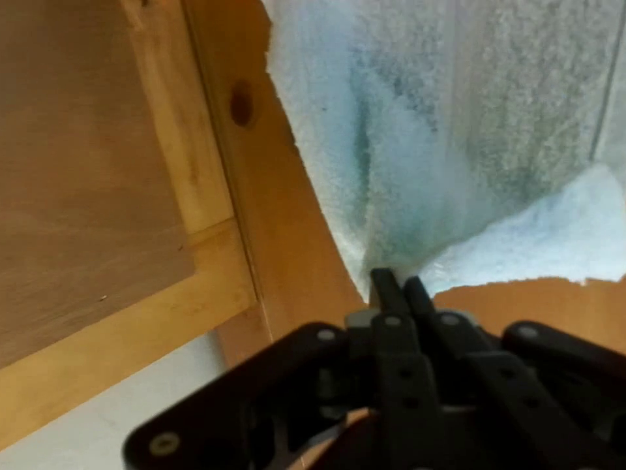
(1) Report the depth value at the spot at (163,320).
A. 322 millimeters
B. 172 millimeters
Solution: A.
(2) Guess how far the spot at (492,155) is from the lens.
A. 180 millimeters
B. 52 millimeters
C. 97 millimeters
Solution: A.
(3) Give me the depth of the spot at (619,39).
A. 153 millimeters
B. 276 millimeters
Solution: A.
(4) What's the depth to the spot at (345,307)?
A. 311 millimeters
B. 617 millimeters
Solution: A.
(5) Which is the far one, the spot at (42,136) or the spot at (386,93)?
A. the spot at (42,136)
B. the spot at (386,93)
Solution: A.
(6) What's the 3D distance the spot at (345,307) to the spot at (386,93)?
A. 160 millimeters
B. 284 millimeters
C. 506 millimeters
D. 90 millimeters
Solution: A.
